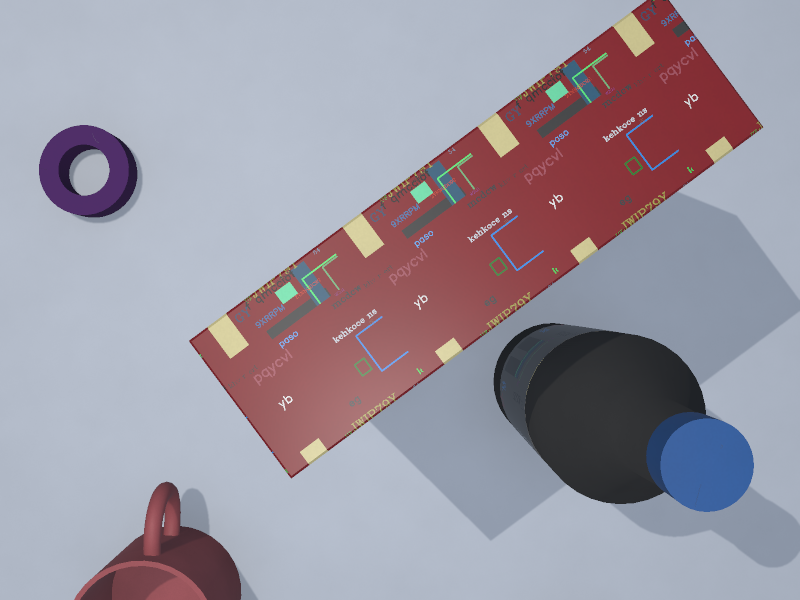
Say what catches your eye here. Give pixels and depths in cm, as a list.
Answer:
- box (475, 234): 31.5 cm
- bottle (619, 418): 35.5 cm

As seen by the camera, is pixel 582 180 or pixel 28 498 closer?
pixel 582 180

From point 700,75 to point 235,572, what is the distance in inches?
16.79

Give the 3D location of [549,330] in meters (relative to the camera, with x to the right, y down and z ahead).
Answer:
(0.085, 0.017, 0.524)

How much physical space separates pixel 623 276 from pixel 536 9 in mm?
182

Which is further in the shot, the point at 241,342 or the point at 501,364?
the point at 501,364

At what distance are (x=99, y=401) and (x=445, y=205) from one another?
36.5cm

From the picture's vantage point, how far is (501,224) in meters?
0.32

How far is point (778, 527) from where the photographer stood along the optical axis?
597 millimetres

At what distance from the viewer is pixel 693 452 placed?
295mm

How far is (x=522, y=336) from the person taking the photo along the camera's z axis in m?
0.57

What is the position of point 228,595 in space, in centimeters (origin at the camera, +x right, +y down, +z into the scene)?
(-10.4, 17.9, 55.9)

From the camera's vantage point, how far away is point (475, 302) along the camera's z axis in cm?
31.5

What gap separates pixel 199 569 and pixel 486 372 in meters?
0.21

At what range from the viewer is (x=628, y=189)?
315 millimetres

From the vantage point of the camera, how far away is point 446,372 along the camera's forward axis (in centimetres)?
59.7

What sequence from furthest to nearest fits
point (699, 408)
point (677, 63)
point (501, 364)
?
point (501, 364), point (699, 408), point (677, 63)

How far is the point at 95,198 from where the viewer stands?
0.58 meters
